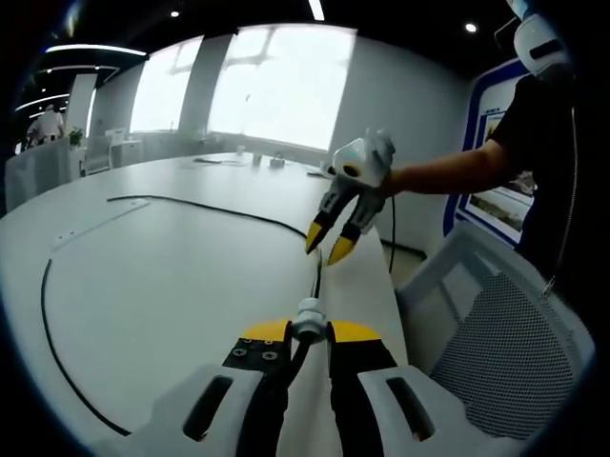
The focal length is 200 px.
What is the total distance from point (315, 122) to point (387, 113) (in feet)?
2.803

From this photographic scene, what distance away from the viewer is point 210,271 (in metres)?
0.253

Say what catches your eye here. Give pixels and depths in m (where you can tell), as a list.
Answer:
- white gland (307, 317): 0.111 m
- mesh-backed chair (505, 362)
- cable (316, 280)
- table (192, 287): 0.217 m

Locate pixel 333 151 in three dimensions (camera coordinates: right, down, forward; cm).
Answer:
(28.0, -90.0, 217.7)

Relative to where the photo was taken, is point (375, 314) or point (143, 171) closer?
point (375, 314)

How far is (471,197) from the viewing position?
143.8 cm

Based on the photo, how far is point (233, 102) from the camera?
7.268 ft

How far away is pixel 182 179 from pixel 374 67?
2350 mm

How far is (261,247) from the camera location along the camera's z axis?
1.144 ft

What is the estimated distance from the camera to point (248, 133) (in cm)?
235.0

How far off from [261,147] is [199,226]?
2281 millimetres

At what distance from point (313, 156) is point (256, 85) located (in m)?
1.272

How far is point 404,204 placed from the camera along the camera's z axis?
2.228 metres

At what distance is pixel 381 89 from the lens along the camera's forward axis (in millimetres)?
1768

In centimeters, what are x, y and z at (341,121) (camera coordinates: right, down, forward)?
(37.4, -123.5, 202.6)

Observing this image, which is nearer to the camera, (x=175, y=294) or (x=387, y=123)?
(x=175, y=294)

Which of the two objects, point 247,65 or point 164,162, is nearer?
point 164,162

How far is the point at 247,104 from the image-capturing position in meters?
2.196
